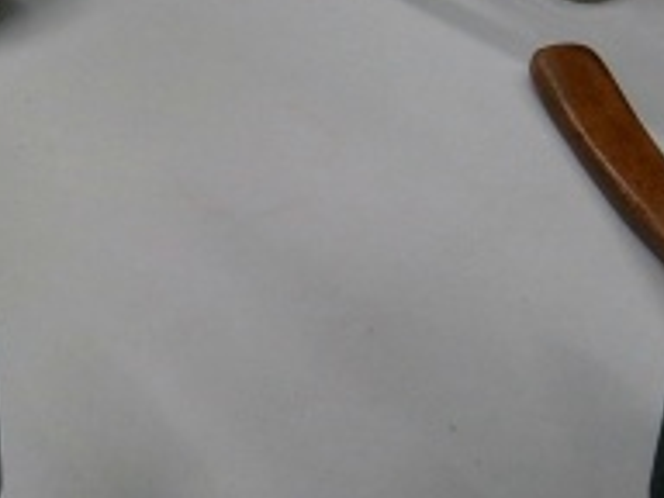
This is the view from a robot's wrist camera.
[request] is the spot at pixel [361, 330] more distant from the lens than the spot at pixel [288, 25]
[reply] Nope.
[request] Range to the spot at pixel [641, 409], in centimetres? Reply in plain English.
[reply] The scene depth at the spot at pixel [641, 409] is 13.4 centimeters.
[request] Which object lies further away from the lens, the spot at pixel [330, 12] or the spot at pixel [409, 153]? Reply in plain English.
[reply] Seen from the camera, of the spot at pixel [330, 12] and the spot at pixel [409, 153] the further one is the spot at pixel [330, 12].
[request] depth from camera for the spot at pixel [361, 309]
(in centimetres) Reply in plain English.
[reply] From where the picture was taken, the spot at pixel [361, 309] is about 15.0 centimeters away.
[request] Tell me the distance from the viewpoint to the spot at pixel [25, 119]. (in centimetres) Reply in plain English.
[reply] The picture puts the spot at pixel [25, 119] at a depth of 19.2 centimeters.
